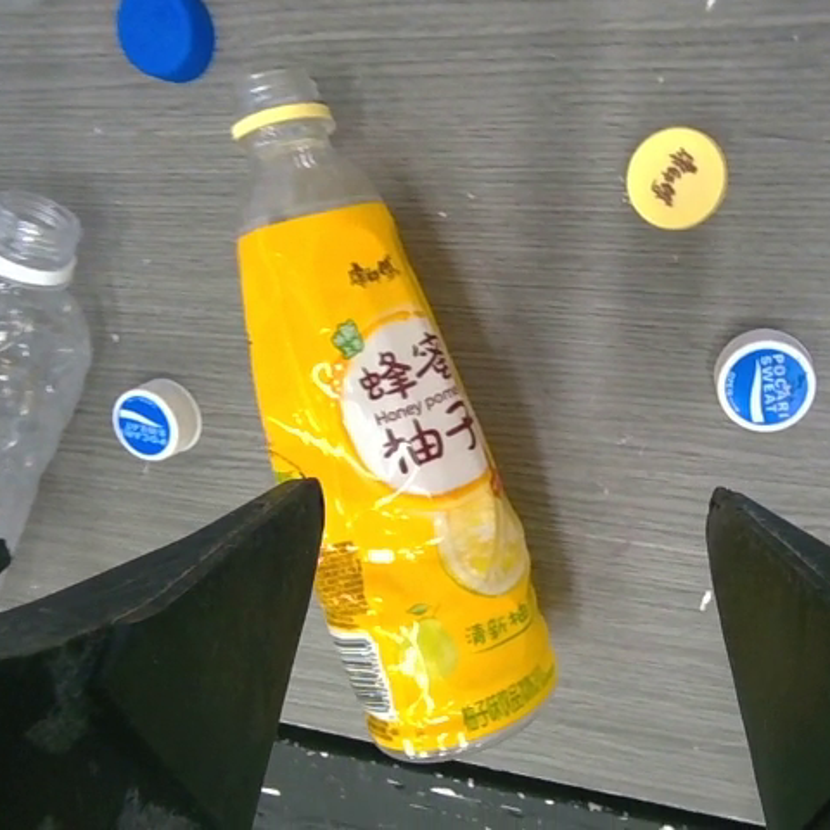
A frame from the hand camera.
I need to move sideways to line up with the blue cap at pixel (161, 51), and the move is 11.9cm to the left.
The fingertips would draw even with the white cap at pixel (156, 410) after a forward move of 10.1cm.
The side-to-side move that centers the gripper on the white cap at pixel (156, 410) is 13.9cm to the left.
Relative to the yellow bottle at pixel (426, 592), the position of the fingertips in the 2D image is higher.
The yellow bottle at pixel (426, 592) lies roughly 9.1cm from the fingertips.
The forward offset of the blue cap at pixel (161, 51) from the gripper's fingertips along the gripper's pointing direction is 16.9cm.
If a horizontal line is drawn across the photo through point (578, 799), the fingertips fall above it.
